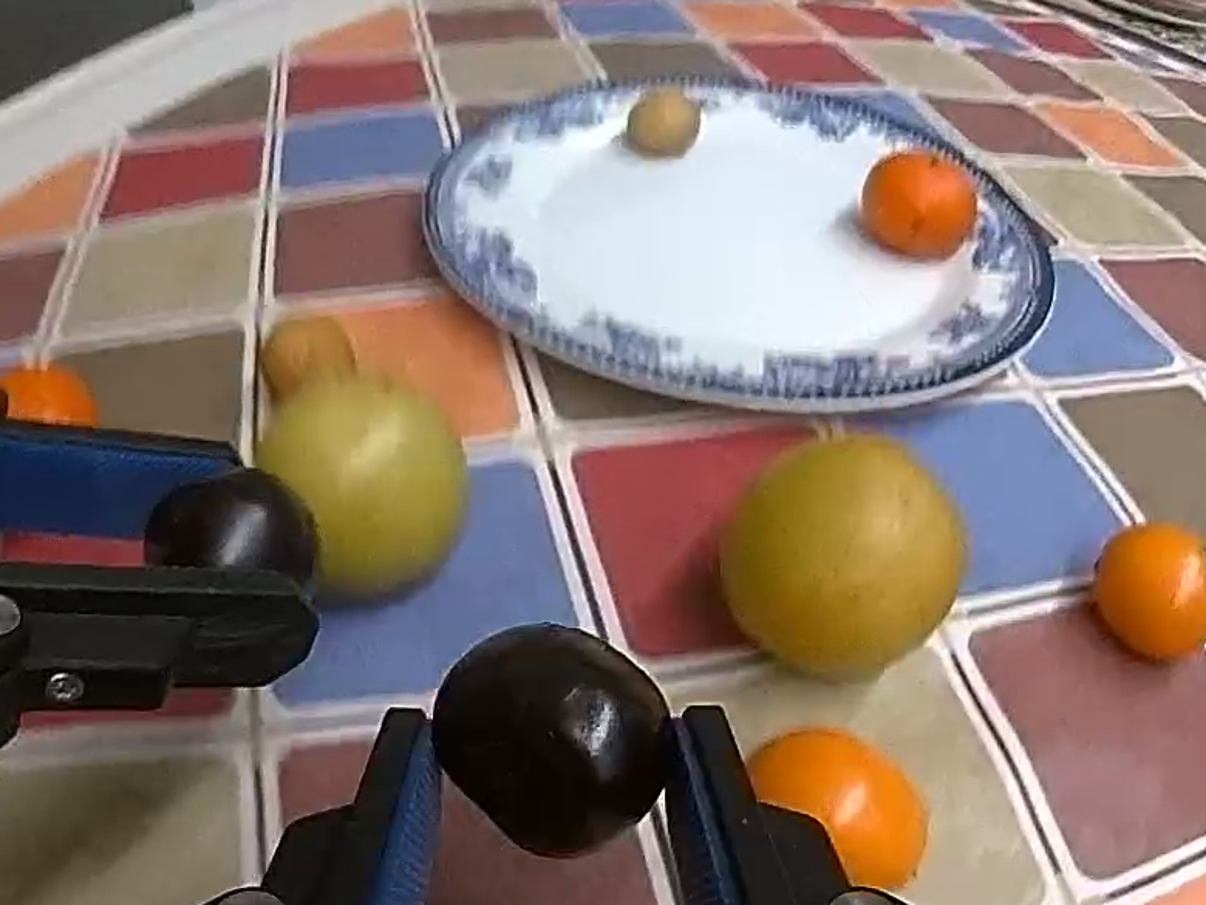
To tow the orange seen at (x=817, y=771) further from the centre of the photo, which side of it should the rope be tied to, left or right? Answer in JSON.
Answer:
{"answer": "right"}
If a printer prints this photo starting from its bottom edge, which of the orange seen at (x=817, y=771) or the yellow-green fruit seen at (x=843, y=548) gets printed first? Answer in JSON.
Answer:
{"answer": "the orange"}
